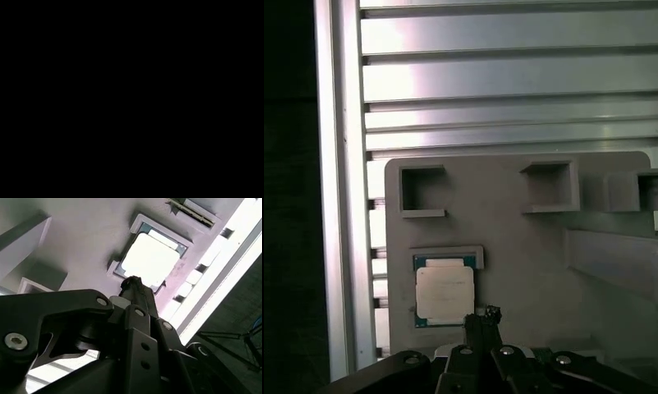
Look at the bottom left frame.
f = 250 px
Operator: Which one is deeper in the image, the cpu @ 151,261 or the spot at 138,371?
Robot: The cpu @ 151,261 is further away.
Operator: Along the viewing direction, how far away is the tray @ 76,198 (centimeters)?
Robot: Approximately 22.4 centimeters.
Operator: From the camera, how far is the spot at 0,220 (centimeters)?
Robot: About 23.3 centimeters from the camera.
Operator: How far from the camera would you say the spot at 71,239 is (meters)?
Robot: The depth is 0.241 meters.
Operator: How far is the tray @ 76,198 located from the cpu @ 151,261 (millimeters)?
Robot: Just about 86 millimeters.
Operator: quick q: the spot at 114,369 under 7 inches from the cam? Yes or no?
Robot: yes
